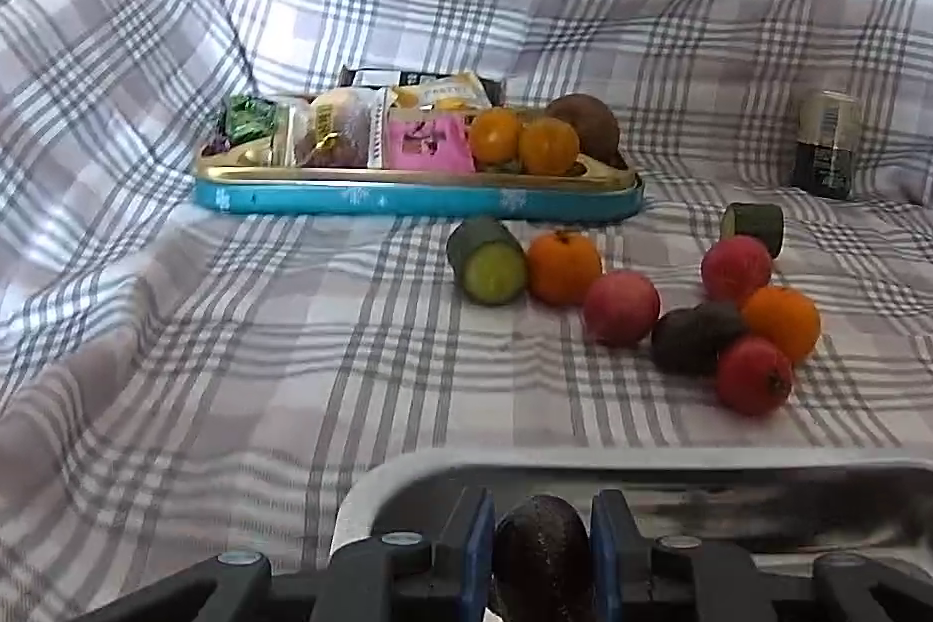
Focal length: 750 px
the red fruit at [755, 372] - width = 35 mm
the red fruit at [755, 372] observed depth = 313 mm
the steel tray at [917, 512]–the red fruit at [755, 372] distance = 93 mm
